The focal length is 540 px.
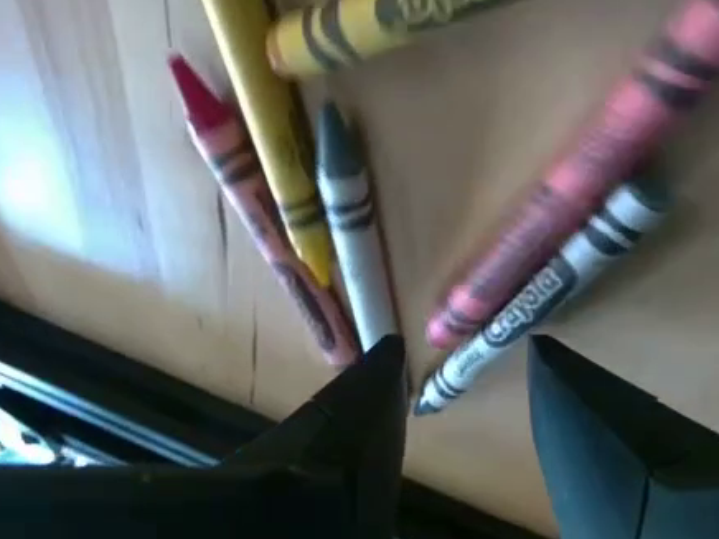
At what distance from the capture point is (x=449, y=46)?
0.076 metres

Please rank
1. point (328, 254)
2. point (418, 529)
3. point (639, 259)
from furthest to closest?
point (418, 529), point (328, 254), point (639, 259)

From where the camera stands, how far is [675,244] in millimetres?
82

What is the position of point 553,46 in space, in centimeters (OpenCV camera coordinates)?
(2.6, -3.0, 7.0)

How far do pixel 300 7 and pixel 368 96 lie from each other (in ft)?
0.053

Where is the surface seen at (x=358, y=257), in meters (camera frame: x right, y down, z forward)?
(0.000, -0.002, 0.108)

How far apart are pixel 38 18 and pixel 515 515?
0.186 meters

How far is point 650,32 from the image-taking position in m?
0.063

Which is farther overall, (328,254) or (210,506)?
(328,254)

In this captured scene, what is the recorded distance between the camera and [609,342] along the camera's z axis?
0.103 meters

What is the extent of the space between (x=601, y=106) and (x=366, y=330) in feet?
0.232

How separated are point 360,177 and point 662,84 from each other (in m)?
0.051

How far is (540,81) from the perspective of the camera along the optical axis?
2.89 inches

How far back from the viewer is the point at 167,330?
0.177m

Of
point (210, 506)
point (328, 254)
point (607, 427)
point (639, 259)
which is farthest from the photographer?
point (328, 254)

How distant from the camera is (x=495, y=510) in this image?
0.180m

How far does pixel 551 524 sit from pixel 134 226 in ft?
0.514

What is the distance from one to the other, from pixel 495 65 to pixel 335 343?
0.077 metres

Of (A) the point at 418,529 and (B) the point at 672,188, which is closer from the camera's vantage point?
(B) the point at 672,188

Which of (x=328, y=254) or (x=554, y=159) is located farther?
(x=328, y=254)

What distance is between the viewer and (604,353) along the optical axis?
106 millimetres

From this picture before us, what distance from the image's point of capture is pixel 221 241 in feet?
0.432

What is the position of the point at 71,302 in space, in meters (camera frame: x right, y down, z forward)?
(-0.095, 0.011, 0.190)
